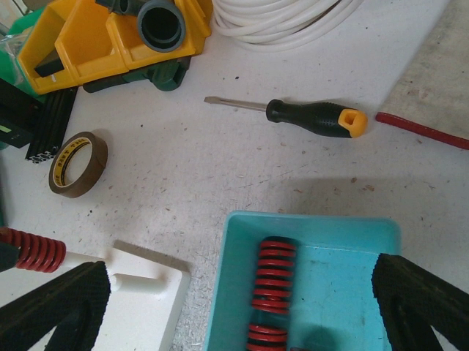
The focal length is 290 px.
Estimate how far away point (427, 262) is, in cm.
19.9
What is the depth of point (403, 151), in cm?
23.6
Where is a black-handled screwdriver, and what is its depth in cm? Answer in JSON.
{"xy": [325, 118], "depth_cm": 25.1}
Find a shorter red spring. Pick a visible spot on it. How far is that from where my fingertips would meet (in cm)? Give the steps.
Where the fingertips would meet: pixel (235, 272), depth ≈ 9.6 cm
Shorter red spring: pixel (41, 254), depth ≈ 22.1 cm
Ahead = object depth - fingertip depth = 22.1 - 9.6 = 12.5 cm
Right of the fingertips ≈ -15.1 cm
Down from the fingertips ≈ 3.0 cm
Distance = √(ahead² + right² + down²) = √(12.5² + (-15.1)² + 3.0²) = 19.8 cm
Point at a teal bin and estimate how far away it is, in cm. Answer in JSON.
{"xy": [334, 316], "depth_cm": 21.1}
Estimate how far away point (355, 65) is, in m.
0.288
